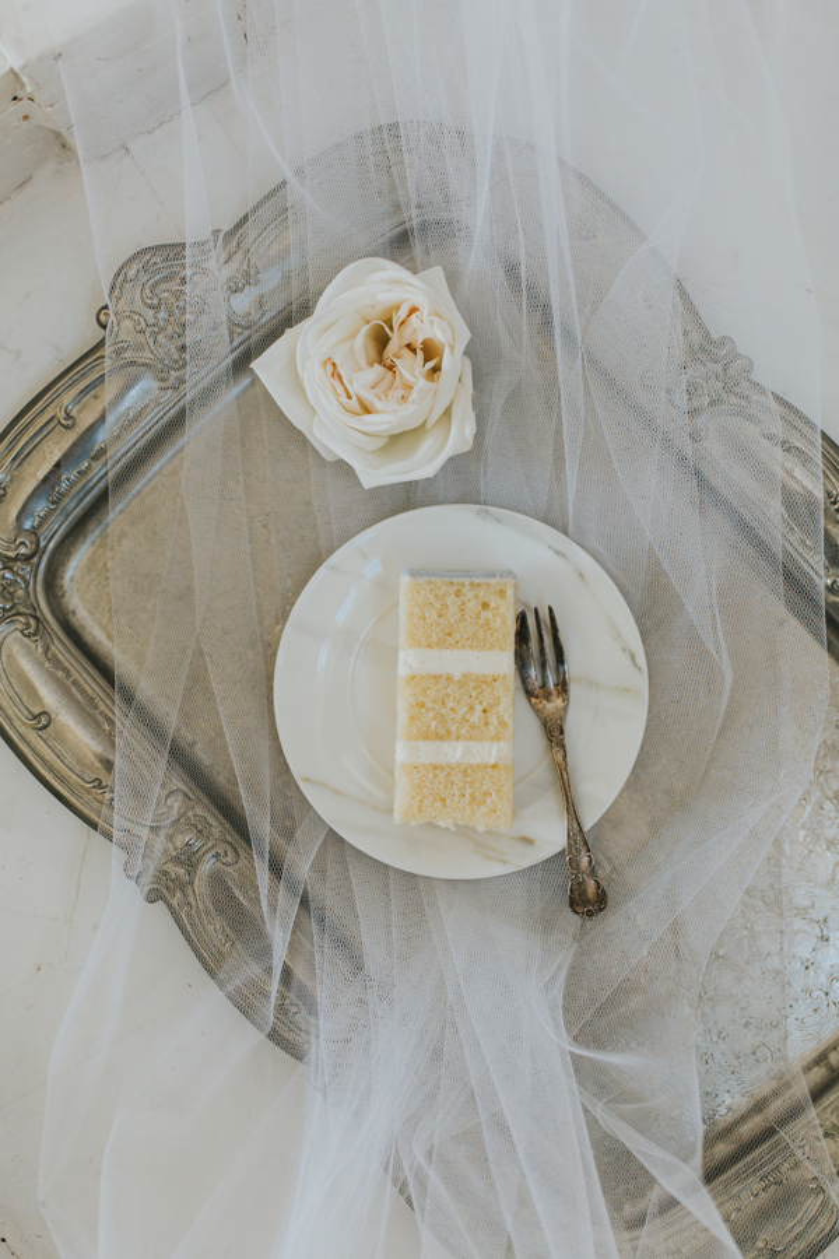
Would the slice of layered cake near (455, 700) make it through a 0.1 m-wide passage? yes
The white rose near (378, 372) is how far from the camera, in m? 0.388 m
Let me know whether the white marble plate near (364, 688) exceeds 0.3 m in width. no
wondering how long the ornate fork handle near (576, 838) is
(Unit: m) 0.090 m
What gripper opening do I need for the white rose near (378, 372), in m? 0.094 m
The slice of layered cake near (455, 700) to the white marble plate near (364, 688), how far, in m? 0.047 m
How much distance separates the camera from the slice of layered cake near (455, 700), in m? 0.414 m
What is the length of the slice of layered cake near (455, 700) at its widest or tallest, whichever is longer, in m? 0.114 m
